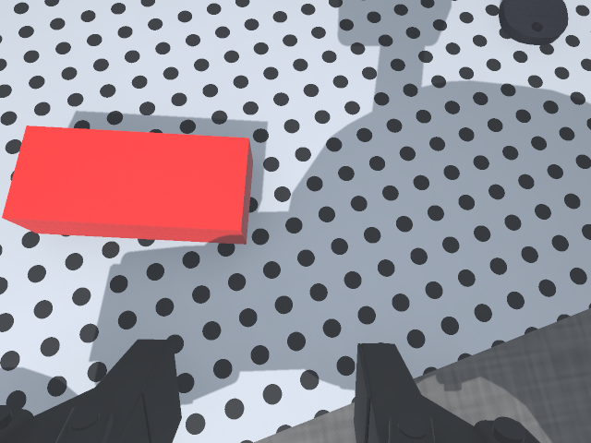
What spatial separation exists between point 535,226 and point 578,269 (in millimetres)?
16

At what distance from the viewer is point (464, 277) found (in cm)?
11.6

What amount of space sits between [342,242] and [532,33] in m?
0.10

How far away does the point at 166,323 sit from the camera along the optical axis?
0.361 ft

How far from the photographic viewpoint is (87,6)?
13.9 cm

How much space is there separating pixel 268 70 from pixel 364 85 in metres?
0.03

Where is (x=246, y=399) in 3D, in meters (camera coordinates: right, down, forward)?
(-0.013, 0.046, 0.105)

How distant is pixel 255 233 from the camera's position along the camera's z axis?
0.12 metres

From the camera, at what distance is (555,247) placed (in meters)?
0.12

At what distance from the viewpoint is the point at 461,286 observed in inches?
4.53

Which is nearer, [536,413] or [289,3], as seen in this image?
[536,413]

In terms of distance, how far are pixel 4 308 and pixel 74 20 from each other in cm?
9.5

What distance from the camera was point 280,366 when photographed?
0.11 meters

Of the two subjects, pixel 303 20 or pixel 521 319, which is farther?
pixel 303 20

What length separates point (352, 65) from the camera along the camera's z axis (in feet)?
0.44

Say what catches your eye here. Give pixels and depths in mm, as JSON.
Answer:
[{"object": "block", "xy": [132, 185], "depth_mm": 105}]

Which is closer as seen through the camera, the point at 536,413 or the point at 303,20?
the point at 536,413

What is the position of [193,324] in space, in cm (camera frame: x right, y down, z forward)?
(-2.8, 2.8, 11.0)
